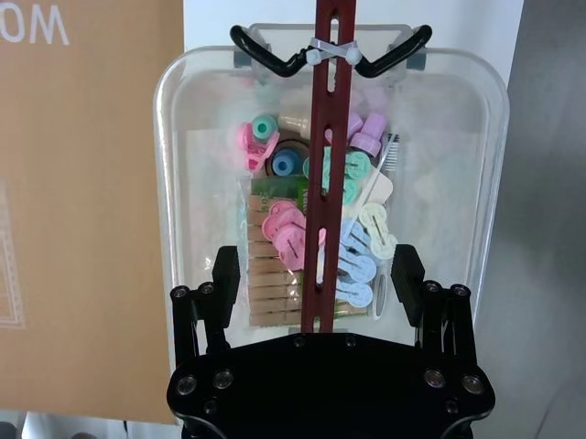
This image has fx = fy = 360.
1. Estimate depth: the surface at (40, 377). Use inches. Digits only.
19.1
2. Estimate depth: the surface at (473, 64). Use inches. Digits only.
7.4
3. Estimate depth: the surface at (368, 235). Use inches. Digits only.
13.2
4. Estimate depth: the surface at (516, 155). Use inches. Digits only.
32.9
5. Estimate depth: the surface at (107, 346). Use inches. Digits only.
18.4
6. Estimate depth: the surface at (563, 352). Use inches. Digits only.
39.7
